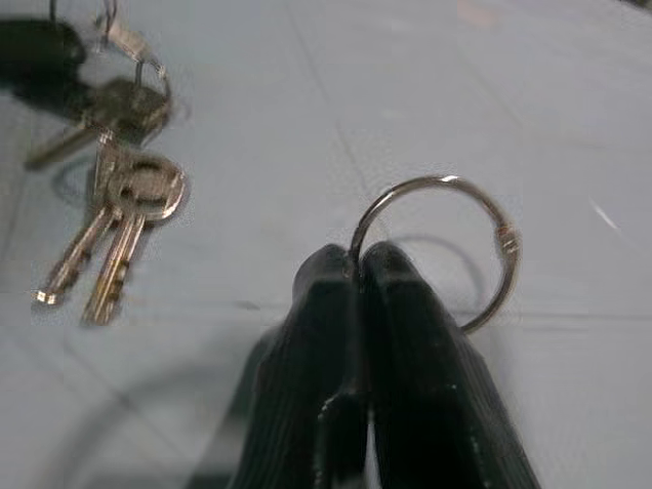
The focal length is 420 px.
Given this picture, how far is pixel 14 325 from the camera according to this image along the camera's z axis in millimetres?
101

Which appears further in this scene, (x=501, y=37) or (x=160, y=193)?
(x=501, y=37)

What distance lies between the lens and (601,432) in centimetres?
12.0

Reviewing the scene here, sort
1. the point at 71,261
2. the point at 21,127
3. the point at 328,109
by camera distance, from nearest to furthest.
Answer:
the point at 71,261 → the point at 21,127 → the point at 328,109

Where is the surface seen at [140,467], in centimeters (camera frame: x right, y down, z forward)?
(-4.0, 4.8, 9.0)

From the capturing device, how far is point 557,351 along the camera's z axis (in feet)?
0.44

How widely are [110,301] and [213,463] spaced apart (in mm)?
48

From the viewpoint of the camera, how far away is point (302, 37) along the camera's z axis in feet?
0.74

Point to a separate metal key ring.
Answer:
(480,249)

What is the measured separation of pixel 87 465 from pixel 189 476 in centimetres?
2.1

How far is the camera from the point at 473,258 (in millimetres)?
149

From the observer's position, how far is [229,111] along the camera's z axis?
6.64 inches

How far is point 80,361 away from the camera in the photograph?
100 mm

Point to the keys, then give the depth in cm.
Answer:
(125,240), 11.7 cm

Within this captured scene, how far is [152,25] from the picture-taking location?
0.631 feet

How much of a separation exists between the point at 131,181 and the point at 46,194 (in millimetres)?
24

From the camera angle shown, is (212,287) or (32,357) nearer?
(32,357)

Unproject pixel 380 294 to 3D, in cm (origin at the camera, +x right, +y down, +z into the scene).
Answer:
(1.1, 1.0, 8.1)

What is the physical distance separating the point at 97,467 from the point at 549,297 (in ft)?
0.47
